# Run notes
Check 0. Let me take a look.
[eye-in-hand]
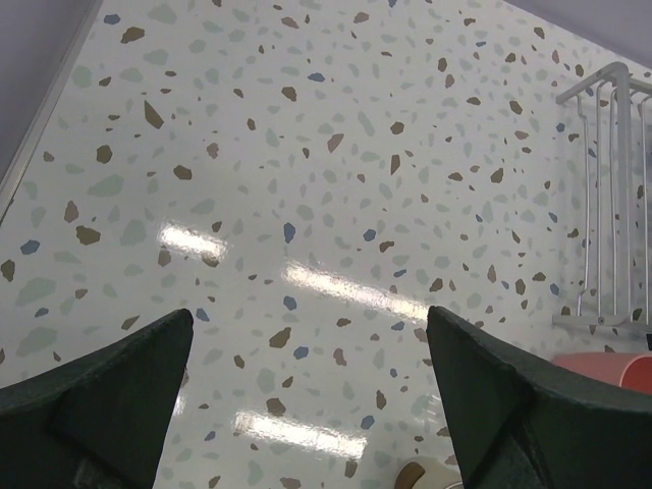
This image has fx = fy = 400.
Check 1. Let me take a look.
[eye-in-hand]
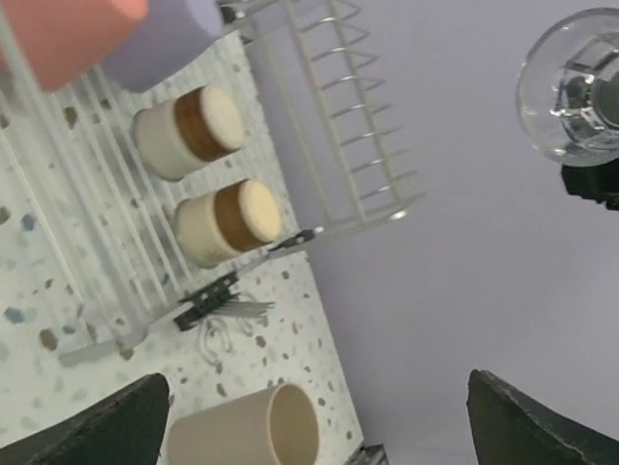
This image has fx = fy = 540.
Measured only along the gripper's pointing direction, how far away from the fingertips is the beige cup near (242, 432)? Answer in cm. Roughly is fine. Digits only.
14
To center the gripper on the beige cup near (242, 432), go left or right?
left
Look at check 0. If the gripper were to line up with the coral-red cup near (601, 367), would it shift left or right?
right
